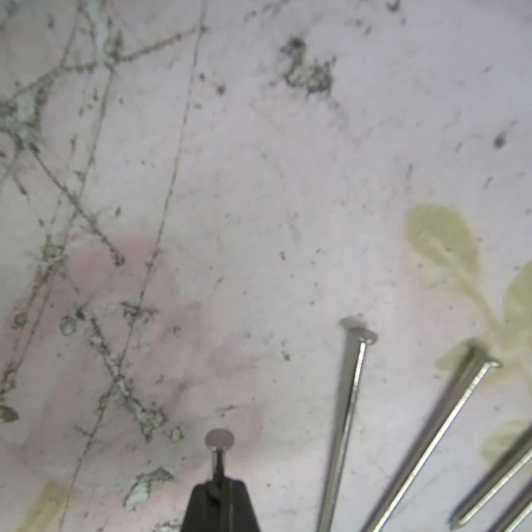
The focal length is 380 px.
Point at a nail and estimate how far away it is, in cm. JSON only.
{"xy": [479, 362], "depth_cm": 10.3}
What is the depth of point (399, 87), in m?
0.085
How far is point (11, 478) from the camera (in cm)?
11.0
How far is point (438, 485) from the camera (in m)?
0.114
